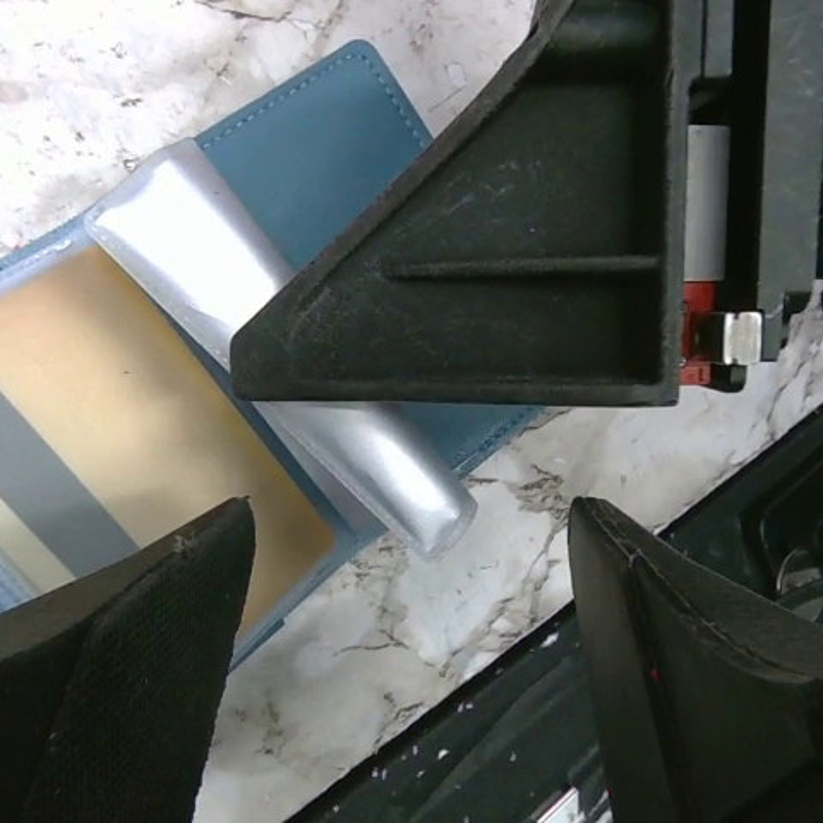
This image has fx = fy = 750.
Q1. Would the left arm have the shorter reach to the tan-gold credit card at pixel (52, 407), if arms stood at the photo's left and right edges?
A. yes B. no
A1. A. yes

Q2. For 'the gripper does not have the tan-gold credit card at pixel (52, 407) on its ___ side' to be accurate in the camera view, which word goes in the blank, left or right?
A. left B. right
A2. B. right

